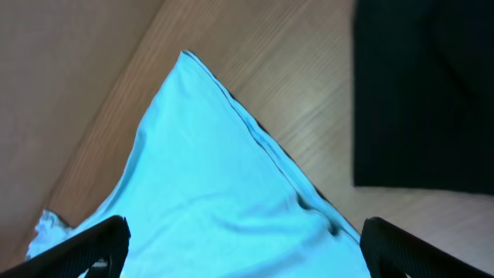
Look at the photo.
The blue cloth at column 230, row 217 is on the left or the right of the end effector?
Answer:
Left
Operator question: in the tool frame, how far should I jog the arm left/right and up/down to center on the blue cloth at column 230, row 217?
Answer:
21 millimeters left; 171 millimeters down
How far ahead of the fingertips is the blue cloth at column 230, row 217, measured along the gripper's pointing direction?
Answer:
196 millimeters
